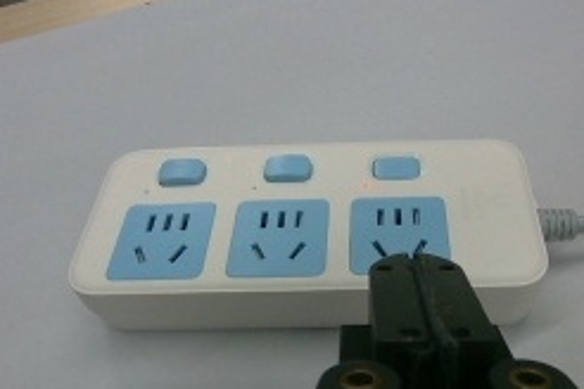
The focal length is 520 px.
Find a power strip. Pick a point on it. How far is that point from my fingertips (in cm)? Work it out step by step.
Where the fingertips would meet: at (414, 295), depth ≈ 11.4 cm
Power strip: at (236, 240), depth ≈ 18.2 cm
Forward = object depth - fingertip depth = 18.2 - 11.4 = 6.8 cm
Right of the fingertips ≈ -5.7 cm
Down from the fingertips ≈ -1.5 cm
Straight-line distance = √(forward² + right² + down²) = √(6.8² + (-5.7)² + (-1.5)²) = 9.0 cm
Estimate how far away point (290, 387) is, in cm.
18.3
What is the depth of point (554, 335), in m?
0.191
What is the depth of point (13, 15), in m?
0.377
